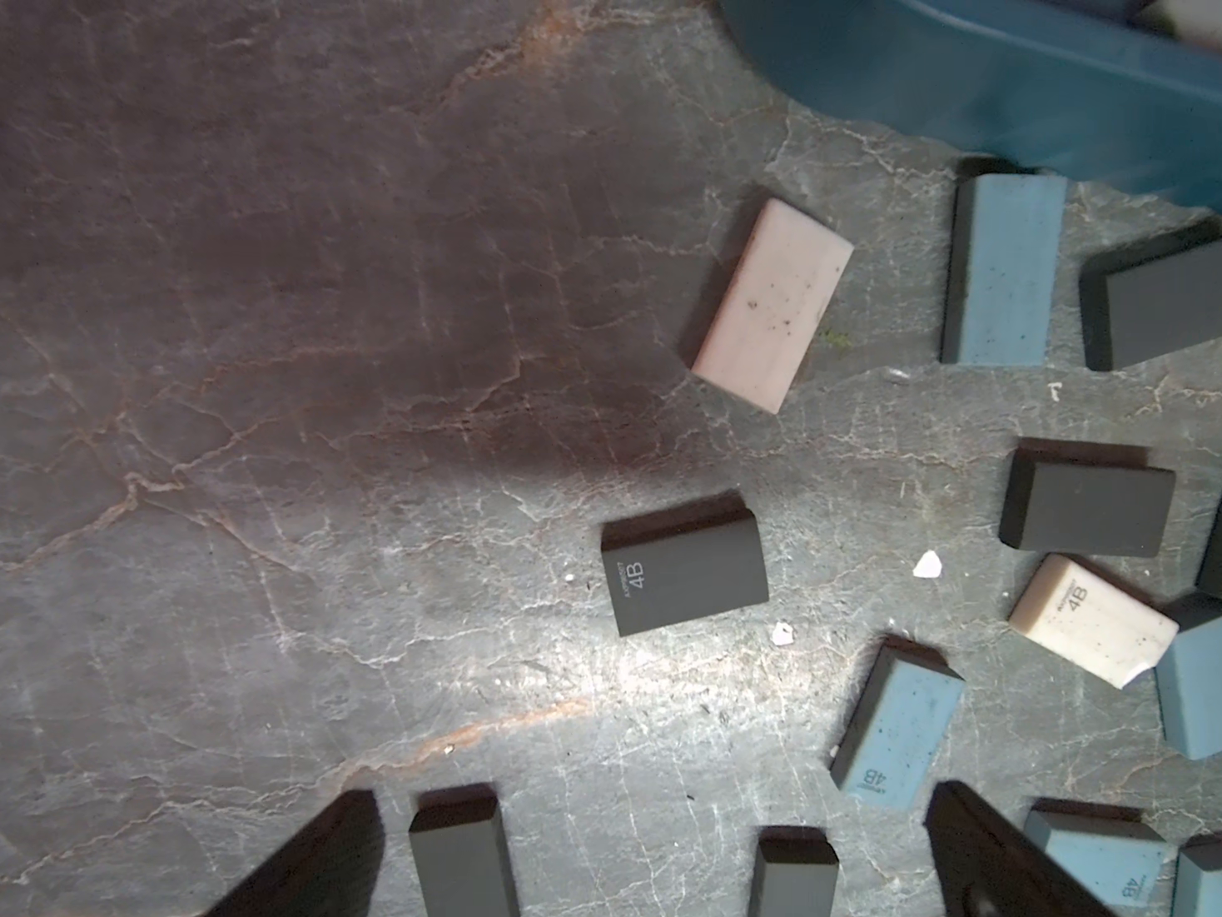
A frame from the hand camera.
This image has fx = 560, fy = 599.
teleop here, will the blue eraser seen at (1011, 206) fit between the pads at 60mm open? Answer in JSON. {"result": true}
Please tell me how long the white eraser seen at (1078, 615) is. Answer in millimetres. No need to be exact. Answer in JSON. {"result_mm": 48}
